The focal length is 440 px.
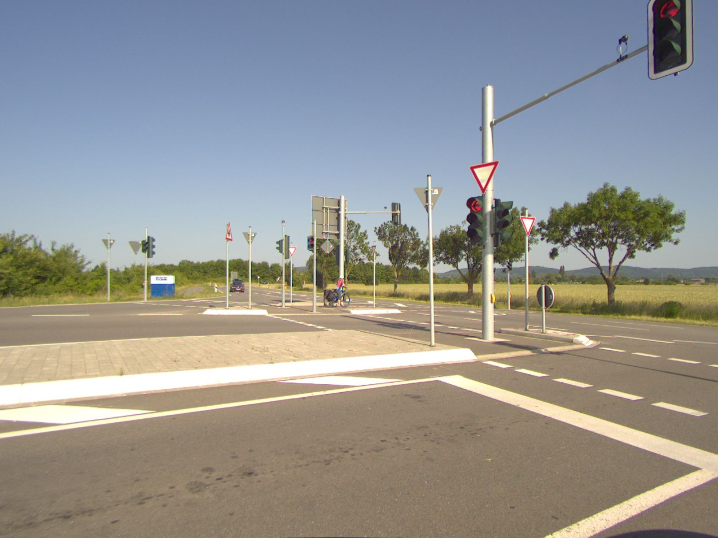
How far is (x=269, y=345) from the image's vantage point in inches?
307

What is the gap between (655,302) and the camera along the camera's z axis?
3291 cm

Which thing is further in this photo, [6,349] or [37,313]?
[37,313]

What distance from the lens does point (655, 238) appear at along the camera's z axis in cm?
3503

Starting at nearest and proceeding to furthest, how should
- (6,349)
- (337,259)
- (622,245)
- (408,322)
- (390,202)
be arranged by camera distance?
(6,349) → (408,322) → (337,259) → (390,202) → (622,245)

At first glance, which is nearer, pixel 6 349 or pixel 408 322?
pixel 6 349

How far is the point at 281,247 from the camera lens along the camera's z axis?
22.0 meters

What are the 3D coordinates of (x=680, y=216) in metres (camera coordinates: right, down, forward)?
(22.78, -3.58, 32.58)

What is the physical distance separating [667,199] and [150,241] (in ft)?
118

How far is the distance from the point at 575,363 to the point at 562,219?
96.5 feet

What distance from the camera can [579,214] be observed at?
33.2 metres

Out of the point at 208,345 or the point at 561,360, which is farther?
the point at 561,360

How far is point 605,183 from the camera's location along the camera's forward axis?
3335 centimetres

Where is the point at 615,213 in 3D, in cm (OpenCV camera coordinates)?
(1785, -372, 3174)

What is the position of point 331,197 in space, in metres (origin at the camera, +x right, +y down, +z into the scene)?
(-1.60, -3.91, 25.27)

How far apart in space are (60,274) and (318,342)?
113 ft

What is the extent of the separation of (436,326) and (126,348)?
351 inches

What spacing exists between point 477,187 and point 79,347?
912cm

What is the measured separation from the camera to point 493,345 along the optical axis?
30.9 ft

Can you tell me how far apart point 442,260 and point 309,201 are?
31091mm

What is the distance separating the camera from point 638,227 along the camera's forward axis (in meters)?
31.9

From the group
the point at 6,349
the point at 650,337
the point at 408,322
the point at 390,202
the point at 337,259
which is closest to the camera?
the point at 6,349

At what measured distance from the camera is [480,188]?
36.3ft
